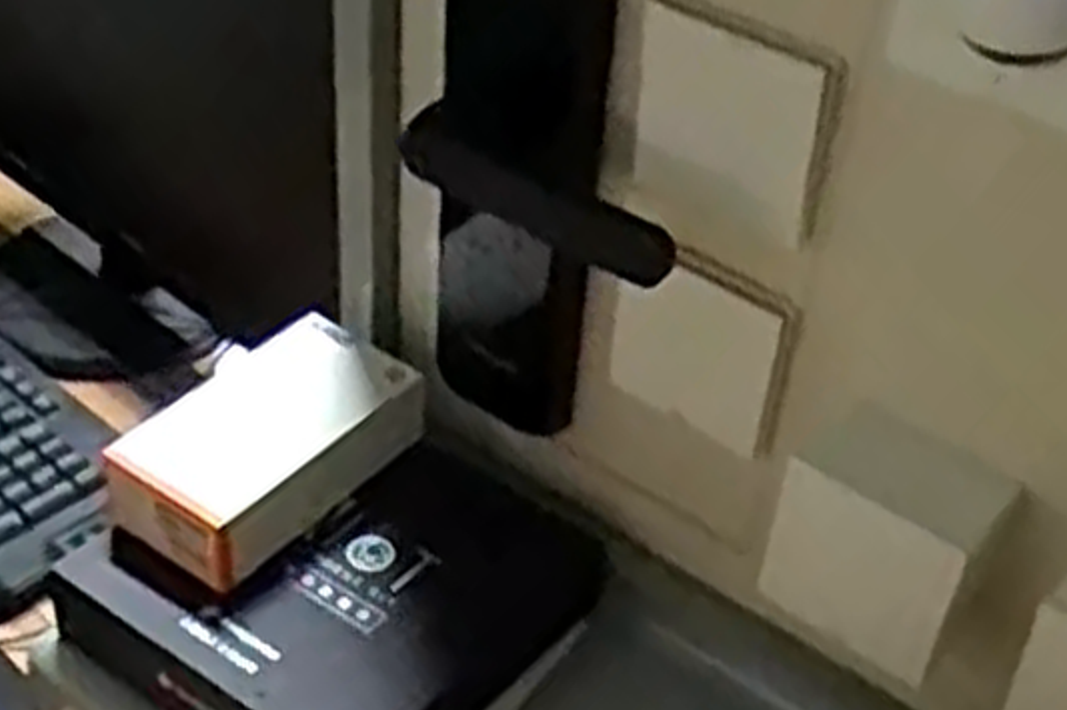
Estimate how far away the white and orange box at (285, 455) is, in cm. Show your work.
Opposite edges: (141, 542), (385, 352)
Actual span ≈ 16.3 cm
Apparent span = √((385 − 141)² + (542 − 352)²) = 309 px
Focal length ≈ 1520 px
Depth = focal length × actual span / apparent span = 1520 × 16.3 / 309 = 80.2 cm
